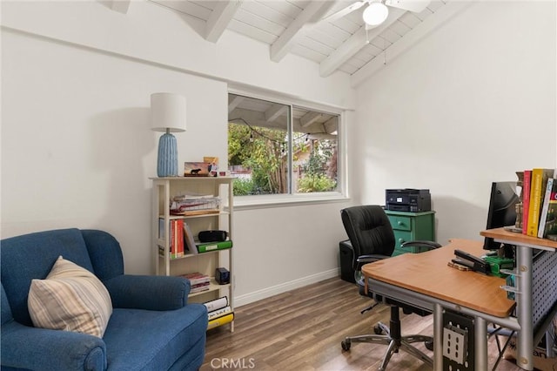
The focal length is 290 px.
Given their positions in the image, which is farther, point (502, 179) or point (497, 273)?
point (502, 179)

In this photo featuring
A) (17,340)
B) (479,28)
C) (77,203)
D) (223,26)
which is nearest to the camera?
(17,340)

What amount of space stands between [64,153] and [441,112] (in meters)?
3.57

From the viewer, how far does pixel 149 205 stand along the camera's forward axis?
2404mm

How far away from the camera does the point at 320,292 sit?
3.27 meters

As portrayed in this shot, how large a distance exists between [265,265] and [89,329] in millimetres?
1911

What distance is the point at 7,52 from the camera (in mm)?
1858

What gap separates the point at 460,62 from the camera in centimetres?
314

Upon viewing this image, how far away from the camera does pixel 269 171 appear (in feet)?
11.1

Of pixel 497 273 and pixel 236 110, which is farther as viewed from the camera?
pixel 236 110

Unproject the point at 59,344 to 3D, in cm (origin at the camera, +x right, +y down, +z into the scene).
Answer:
(-88, 64, 119)

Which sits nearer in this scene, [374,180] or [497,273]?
[497,273]

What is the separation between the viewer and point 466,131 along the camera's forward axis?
311 cm

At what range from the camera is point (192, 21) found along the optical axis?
8.41 feet

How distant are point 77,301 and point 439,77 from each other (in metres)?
3.77

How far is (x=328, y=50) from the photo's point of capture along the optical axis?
11.3 feet

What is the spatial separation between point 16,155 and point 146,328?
1.41 metres

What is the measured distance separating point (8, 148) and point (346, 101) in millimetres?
3475

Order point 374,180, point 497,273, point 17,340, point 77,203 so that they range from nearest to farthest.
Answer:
1. point 17,340
2. point 497,273
3. point 77,203
4. point 374,180

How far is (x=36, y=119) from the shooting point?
76.6 inches

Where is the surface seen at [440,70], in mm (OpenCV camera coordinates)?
(1803, -1271, 3275)

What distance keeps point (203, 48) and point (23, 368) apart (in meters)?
2.46

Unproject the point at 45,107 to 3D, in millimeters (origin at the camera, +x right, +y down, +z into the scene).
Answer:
(-1563, -523, 1979)
